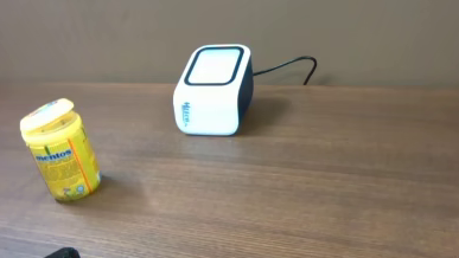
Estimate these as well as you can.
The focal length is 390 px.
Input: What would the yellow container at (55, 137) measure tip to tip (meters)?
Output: About 0.102 m
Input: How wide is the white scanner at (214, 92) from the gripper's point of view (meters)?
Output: About 0.106 m
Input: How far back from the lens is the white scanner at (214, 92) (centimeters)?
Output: About 49.6 cm
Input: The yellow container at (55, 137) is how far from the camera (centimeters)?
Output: About 38.3 cm
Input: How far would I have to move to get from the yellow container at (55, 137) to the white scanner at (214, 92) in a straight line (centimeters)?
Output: About 19.0 cm
